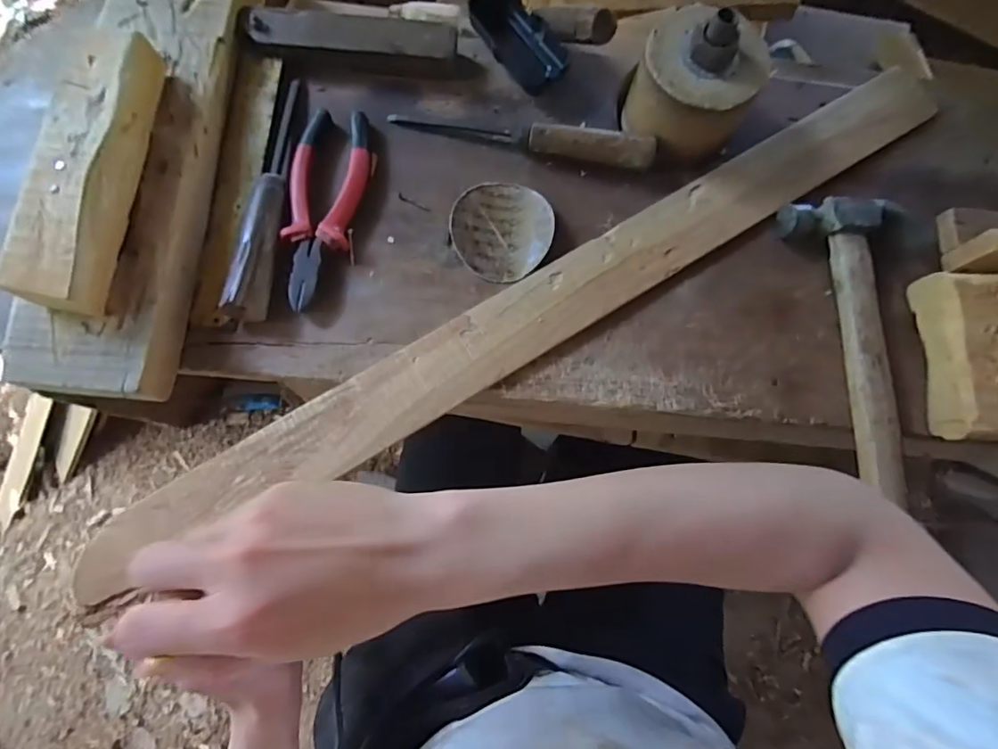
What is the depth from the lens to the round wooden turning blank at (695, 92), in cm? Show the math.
Edges: (739, 12), (660, 150)
Real size parallel to the image plane ≈ 13.4 cm
Size in the image = √((739 - 660)² + (150 - 12)²) = 159 px
Focal length ≈ 520 px
Depth = focal length × real size / size in the image = 520 × 13.4 / 159 = 43.8 cm
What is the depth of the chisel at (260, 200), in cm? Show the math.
Edges: (299, 81), (232, 320)
Real size parallel to the image plane ≈ 20.8 cm
Size in the image = √((299 - 232)² + (320 - 81)²) = 248 px
Depth = focal length × real size / size in the image = 520 × 20.8 / 248 = 43.6 cm
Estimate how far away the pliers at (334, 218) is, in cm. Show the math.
Edges: (368, 121), (292, 309)
Real size parallel to the image plane ≈ 17.2 cm
Size in the image = √((368 - 292)² + (309 - 121)²) = 203 px
Depth = focal length × real size / size in the image = 520 × 17.2 / 203 = 44.1 cm
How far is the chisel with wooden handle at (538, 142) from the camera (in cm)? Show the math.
Edges: (387, 115), (654, 159)
Real size parallel to the image plane ≈ 23.8 cm
Size in the image = √((654 - 387)² + (159 - 115)²) = 271 px
Depth = focal length × real size / size in the image = 520 × 23.8 / 271 = 45.7 cm
